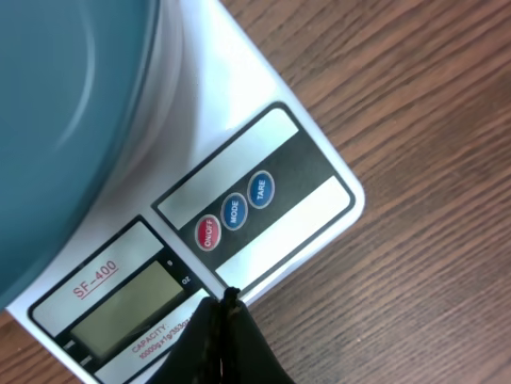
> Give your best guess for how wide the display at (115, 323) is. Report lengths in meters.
around 0.02 meters
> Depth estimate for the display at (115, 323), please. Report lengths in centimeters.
around 15 centimeters
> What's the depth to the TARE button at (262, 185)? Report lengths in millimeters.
around 143 millimeters
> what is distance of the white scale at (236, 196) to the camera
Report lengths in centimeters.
around 14 centimeters
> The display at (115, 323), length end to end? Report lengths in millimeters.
around 50 millimeters
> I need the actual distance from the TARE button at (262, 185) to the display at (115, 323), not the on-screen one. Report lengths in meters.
around 0.09 meters
